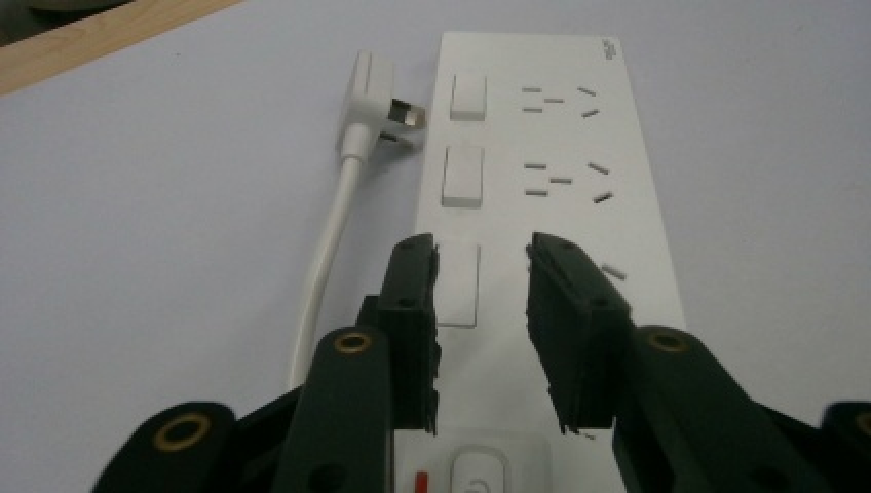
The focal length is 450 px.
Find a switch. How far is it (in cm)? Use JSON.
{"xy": [463, 159], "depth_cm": 16.7}
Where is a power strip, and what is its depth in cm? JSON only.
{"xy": [537, 167], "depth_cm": 16.6}
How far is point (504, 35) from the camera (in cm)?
21.2
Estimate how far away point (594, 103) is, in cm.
18.4
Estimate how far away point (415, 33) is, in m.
0.256
